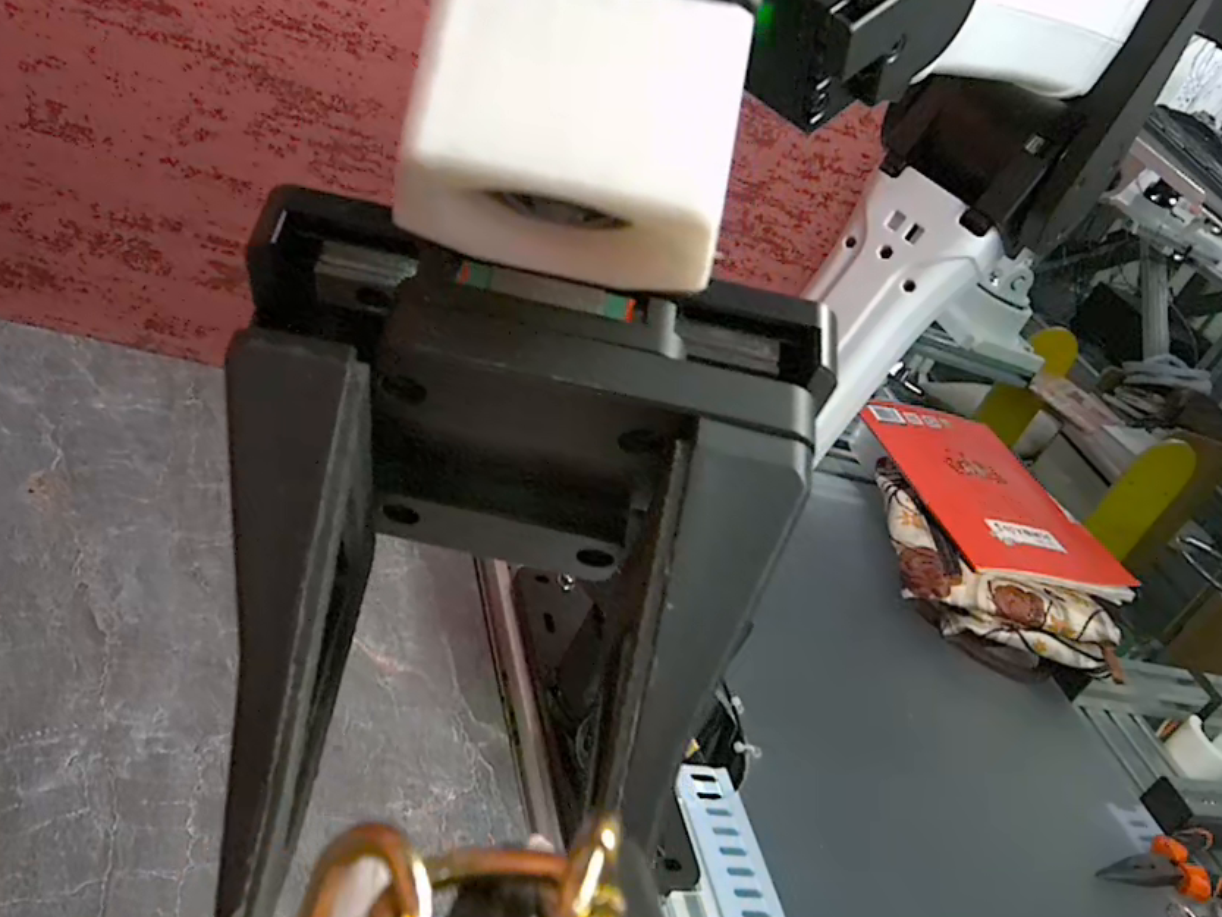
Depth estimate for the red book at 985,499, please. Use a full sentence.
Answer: As far as I can tell, the red book at 985,499 is 87.5cm from the camera.
